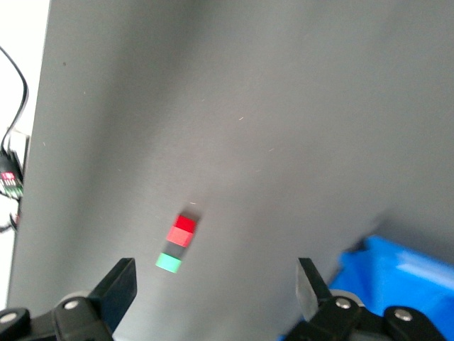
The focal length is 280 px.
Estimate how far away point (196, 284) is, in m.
0.58
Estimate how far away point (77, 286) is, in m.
0.60
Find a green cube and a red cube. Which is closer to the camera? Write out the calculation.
Green cube: at (169, 263), depth ≈ 54.3 cm
Red cube: at (180, 234), depth ≈ 48.0 cm
Compare the depths: 48.0 < 54.3
Closer: red cube
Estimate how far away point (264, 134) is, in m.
0.43
